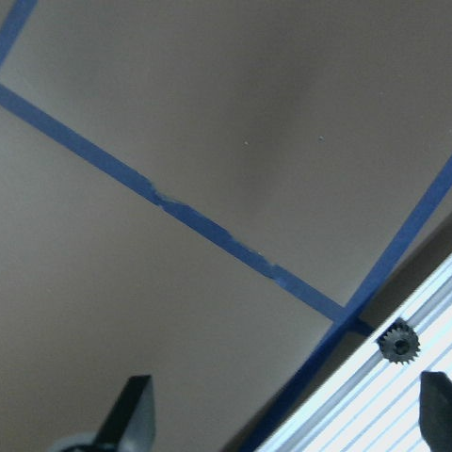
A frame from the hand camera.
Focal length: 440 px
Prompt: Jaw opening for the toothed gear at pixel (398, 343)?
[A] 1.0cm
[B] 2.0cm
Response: B

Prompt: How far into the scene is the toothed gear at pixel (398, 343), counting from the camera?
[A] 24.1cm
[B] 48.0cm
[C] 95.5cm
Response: A

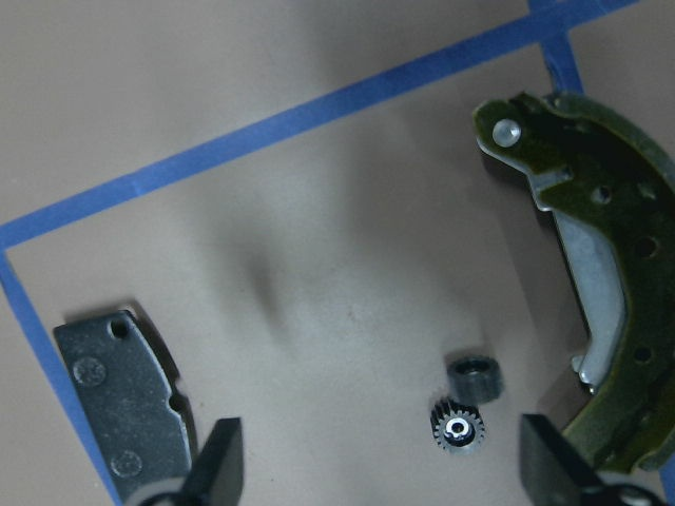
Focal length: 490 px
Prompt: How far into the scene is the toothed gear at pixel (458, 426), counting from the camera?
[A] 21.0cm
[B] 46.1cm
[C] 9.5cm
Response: A

